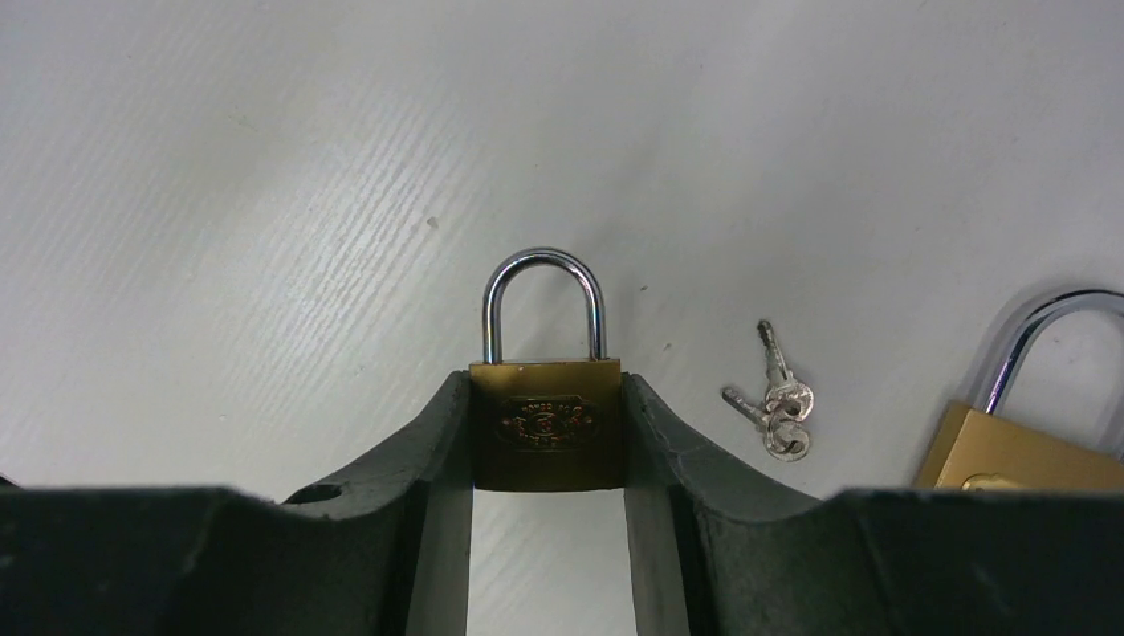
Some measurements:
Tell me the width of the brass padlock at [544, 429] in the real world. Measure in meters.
0.035 meters.
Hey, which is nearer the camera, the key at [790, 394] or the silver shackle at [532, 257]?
The silver shackle.
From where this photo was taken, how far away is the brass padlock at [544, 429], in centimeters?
13.3 centimeters.
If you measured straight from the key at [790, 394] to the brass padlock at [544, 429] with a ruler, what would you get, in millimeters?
97 millimeters.
